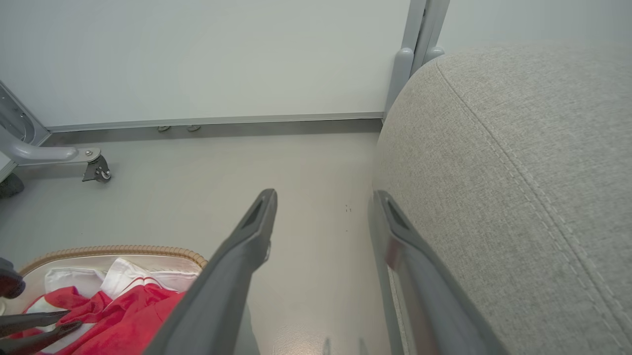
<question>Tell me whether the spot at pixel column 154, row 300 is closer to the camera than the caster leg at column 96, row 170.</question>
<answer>Yes</answer>
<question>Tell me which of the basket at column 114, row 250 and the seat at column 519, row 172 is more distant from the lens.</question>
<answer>basket</answer>
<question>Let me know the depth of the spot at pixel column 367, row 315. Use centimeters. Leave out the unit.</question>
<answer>39.2</answer>
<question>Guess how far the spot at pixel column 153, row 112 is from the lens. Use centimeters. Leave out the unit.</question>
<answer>61.8</answer>
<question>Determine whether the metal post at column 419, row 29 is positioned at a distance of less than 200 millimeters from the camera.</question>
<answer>No</answer>
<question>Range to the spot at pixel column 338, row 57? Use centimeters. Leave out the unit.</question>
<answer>53.5</answer>
